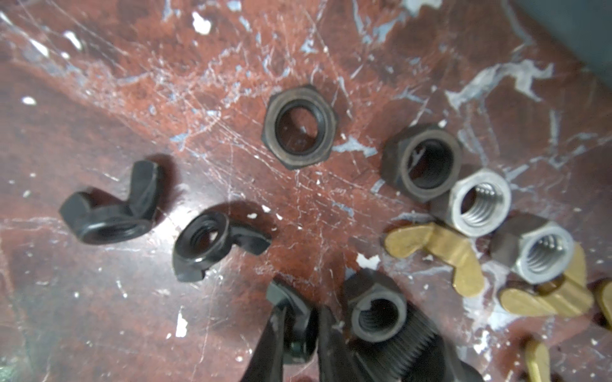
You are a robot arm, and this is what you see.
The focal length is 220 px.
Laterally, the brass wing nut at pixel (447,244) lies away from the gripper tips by 0.06 m right.
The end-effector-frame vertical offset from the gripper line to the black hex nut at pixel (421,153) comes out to 0.06 m up.
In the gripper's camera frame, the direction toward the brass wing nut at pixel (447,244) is up.
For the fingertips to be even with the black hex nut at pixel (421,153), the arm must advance 0.02 m.
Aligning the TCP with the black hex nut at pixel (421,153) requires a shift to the right.
